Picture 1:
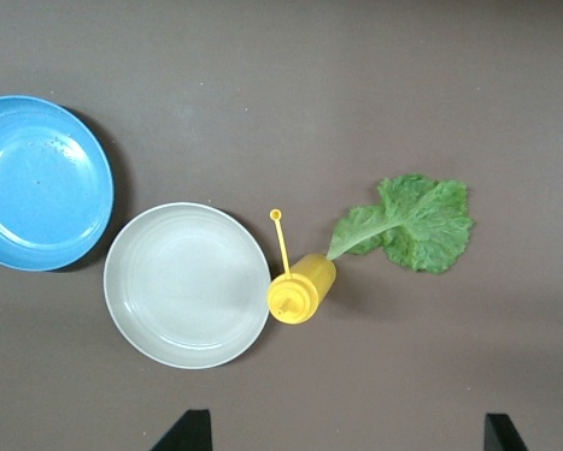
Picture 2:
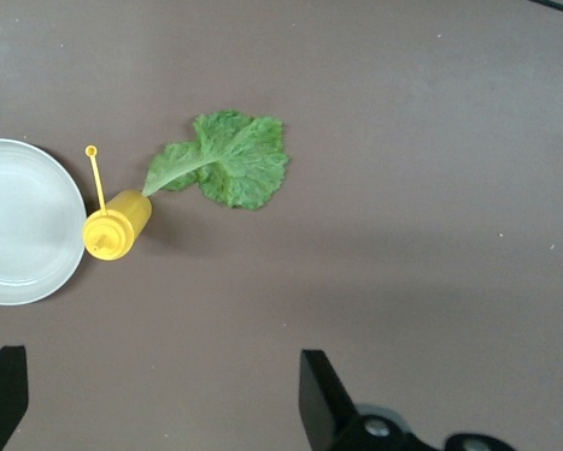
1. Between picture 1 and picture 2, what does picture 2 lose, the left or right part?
Left
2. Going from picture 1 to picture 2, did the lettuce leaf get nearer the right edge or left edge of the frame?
Left edge
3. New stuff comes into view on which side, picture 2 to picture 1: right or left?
Left
